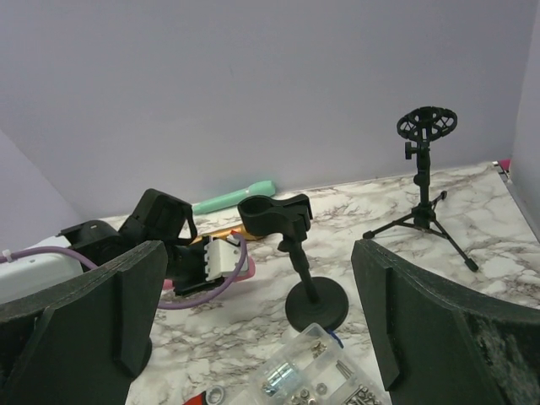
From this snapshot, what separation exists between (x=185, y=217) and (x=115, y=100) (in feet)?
1.44

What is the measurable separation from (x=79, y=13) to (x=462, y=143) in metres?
0.84

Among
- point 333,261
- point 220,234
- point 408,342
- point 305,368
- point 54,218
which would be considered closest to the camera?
point 408,342

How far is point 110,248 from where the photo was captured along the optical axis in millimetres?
423

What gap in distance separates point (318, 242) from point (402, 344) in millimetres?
603

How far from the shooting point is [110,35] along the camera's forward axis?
670 millimetres

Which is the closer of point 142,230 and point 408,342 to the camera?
point 408,342

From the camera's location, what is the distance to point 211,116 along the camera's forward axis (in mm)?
760

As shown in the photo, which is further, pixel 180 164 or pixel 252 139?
pixel 180 164

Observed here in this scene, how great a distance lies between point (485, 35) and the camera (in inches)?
22.58

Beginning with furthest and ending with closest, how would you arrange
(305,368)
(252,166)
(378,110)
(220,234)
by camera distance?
(252,166)
(220,234)
(378,110)
(305,368)

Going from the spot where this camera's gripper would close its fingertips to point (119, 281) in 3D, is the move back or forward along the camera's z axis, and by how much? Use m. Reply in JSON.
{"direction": "back", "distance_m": 0.047}

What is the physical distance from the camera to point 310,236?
2.335 feet

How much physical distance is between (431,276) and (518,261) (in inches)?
22.10

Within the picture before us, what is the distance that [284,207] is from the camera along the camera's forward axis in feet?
1.43

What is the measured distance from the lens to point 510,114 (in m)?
0.66

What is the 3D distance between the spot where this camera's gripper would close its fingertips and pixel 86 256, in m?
0.34

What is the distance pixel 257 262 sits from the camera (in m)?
0.70

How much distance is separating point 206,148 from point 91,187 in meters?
0.41

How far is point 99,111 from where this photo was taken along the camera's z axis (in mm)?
796

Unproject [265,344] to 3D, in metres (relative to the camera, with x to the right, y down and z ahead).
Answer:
(-0.012, 0.235, 0.553)

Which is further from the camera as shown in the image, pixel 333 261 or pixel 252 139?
pixel 252 139

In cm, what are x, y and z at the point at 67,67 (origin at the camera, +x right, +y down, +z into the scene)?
(-45.6, -30.4, 73.1)

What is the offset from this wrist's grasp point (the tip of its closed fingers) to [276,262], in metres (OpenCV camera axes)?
(0.014, 0.101, 0.534)

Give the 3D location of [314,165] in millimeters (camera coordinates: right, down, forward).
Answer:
(102, -93, 805)

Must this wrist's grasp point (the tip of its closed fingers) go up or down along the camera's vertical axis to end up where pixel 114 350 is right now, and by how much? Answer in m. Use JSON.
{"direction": "down", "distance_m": 0.024}
